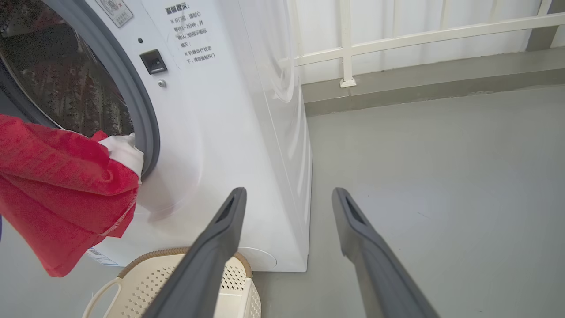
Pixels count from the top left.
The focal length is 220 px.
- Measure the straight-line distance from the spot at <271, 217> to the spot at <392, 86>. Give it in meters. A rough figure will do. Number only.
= 0.82
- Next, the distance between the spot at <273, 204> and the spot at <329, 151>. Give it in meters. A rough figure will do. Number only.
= 0.49
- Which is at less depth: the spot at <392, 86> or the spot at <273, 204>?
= spot at <273, 204>
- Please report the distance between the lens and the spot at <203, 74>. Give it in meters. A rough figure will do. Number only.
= 0.21
